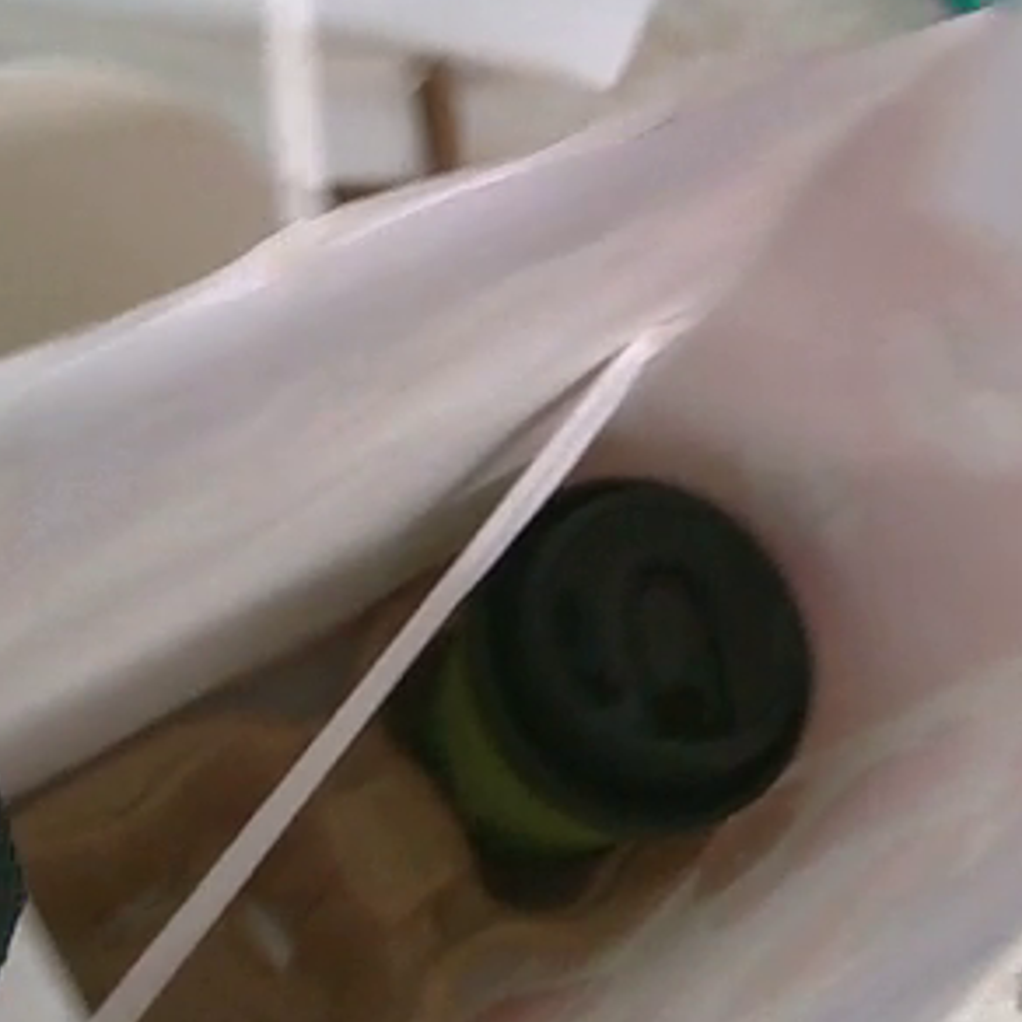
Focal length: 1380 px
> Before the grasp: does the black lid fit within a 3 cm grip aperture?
No
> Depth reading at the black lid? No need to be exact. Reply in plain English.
From the lens, the black lid is about 33 cm away.
